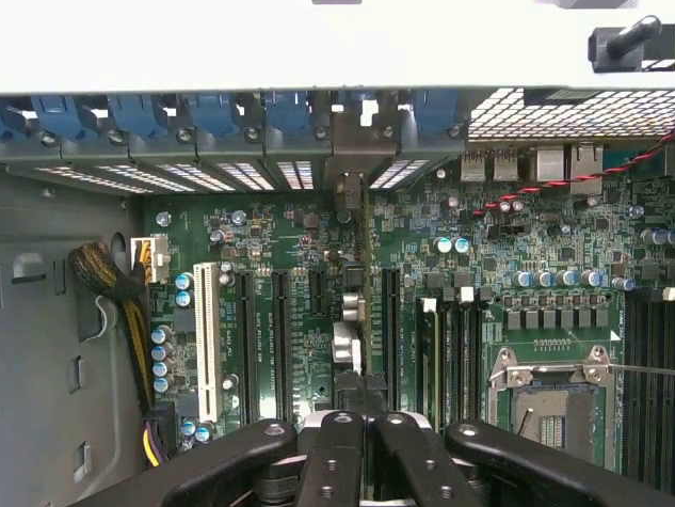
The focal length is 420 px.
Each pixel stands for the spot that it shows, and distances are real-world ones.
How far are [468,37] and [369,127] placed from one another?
0.148 feet

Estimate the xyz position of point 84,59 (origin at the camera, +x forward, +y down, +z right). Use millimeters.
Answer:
(84, -39, -51)

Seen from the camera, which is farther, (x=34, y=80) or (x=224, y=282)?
(x=224, y=282)

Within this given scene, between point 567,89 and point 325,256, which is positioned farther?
point 325,256

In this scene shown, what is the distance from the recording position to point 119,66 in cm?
8.4

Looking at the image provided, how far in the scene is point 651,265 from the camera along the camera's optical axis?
0.240 meters

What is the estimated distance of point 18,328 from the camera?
143 mm

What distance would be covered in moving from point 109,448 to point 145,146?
15.6cm

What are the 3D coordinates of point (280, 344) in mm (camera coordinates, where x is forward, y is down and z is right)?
(235, 51, -32)

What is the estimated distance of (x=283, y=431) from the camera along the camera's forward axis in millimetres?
101

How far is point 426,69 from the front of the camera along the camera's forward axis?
86mm

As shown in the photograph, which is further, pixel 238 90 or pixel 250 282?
pixel 250 282

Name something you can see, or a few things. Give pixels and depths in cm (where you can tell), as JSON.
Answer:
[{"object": "green motherboard", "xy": [307, 254], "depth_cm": 23.5}, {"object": "gpu", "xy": [362, 306]}]

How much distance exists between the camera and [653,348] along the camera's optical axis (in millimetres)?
242

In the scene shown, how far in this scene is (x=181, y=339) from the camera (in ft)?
0.764

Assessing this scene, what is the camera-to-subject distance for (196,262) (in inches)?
9.15

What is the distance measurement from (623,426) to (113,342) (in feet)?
0.951

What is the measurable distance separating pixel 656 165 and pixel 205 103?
23.6 centimetres
